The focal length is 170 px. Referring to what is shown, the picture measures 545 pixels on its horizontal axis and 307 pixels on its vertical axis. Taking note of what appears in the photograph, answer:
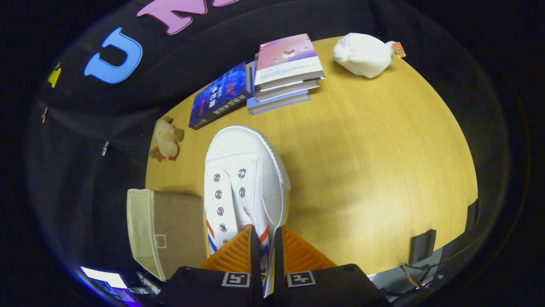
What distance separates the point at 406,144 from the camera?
0.251 metres

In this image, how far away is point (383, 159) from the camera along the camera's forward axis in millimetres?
266

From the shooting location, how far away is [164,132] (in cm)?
54.7

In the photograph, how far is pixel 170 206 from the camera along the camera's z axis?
0.306 meters

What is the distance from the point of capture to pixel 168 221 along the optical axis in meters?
0.289

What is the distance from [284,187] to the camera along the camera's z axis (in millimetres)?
153

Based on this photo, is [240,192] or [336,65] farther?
[336,65]

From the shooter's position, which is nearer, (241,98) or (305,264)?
(305,264)

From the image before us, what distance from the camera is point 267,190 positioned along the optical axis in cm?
13.8

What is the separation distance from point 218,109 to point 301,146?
0.280m

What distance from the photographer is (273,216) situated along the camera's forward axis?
0.445ft

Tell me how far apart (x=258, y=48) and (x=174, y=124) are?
52.4 centimetres

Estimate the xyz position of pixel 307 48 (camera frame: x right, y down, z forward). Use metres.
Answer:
(0.094, -0.319, 0.347)

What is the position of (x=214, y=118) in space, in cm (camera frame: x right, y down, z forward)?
(-18.5, -13.2, 50.0)

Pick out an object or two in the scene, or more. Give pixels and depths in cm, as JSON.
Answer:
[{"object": "dark blue book", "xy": [219, 96], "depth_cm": 46.0}, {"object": "wooden table", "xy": [369, 167], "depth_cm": 27.5}, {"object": "white canvas shoe", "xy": [244, 176], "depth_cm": 14.2}, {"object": "small beige plush", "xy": [167, 139], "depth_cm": 53.5}, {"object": "white plush toy", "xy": [363, 55], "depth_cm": 26.6}, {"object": "beige fabric storage box", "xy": [168, 229], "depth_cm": 28.1}]

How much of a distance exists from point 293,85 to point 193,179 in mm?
420

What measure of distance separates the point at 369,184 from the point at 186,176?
51.7 centimetres

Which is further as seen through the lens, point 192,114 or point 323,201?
point 192,114
